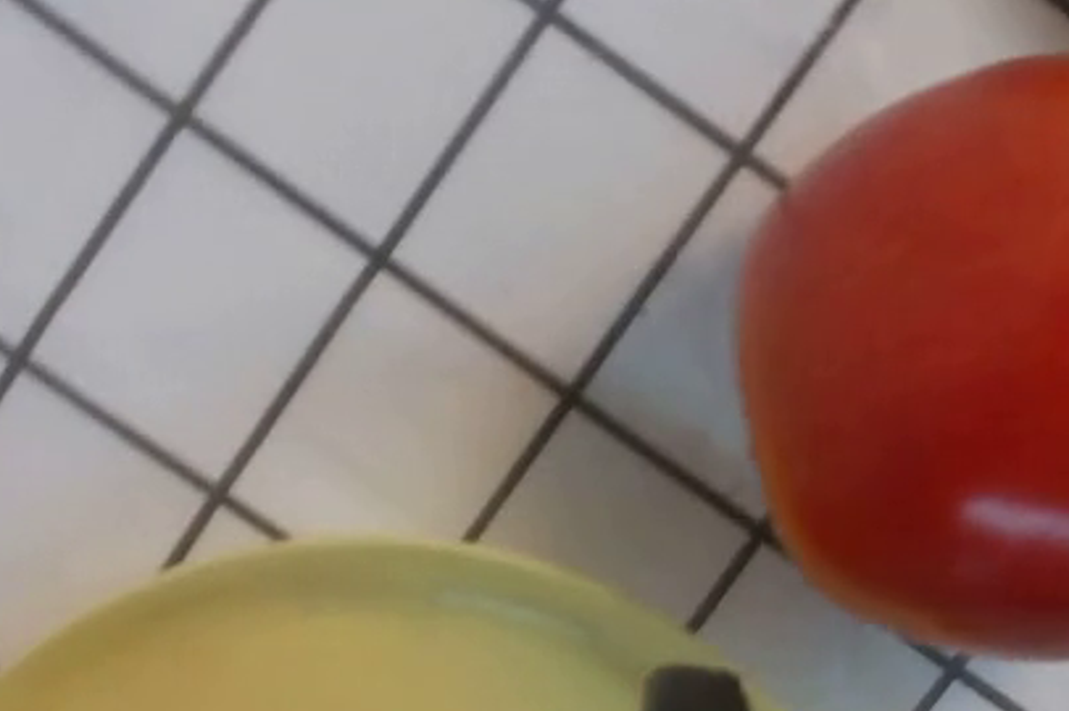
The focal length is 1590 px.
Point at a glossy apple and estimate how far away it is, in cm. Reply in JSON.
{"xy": [1030, 375], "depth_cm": 19.0}
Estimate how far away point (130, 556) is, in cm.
28.2
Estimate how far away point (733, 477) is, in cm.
27.0
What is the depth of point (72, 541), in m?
0.28
